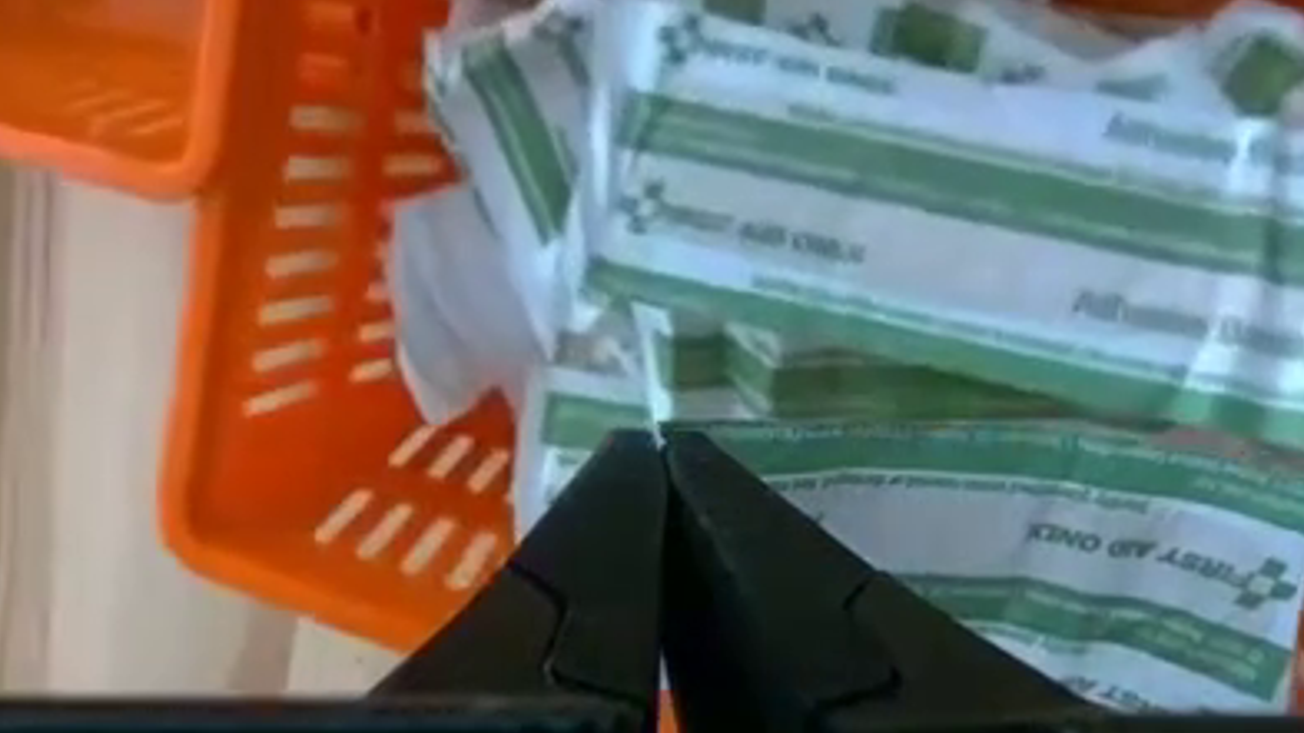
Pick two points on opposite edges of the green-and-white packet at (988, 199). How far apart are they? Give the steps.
True size ≈ 3.2 cm
Opposite edges: (958, 371), (1009, 87)
Apparent size = sqrt((1009 - 958)^2 + (371 - 87)^2) = 289 px
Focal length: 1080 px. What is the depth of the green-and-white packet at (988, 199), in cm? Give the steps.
Distance = focal length * true size / apparent size = 1080 * 3.2 / 289 = 12.0 cm
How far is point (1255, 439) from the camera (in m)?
0.117
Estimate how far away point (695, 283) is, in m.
0.125
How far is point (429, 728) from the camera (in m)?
0.034
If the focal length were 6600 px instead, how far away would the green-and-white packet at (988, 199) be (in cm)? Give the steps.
Distance = focal length * true size / apparent size = 6600 * 3.2 / 289 = 73.1 cm
